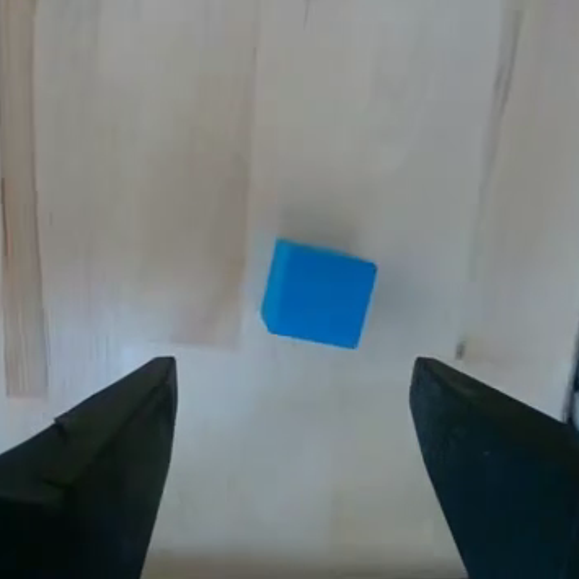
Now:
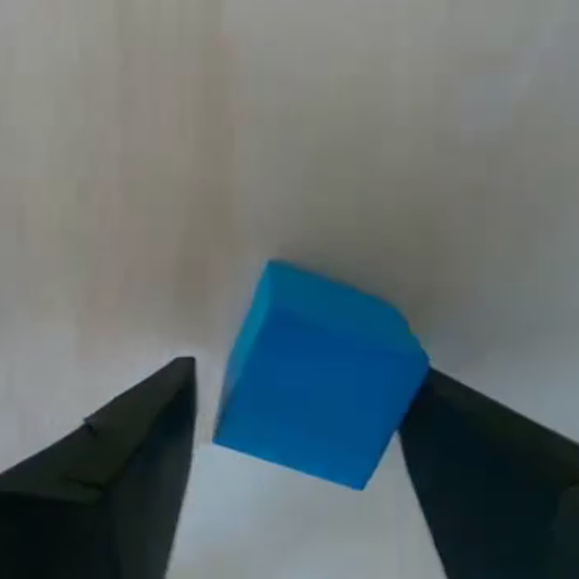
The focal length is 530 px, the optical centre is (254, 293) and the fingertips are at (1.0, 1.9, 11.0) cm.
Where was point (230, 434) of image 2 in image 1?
[268, 321]
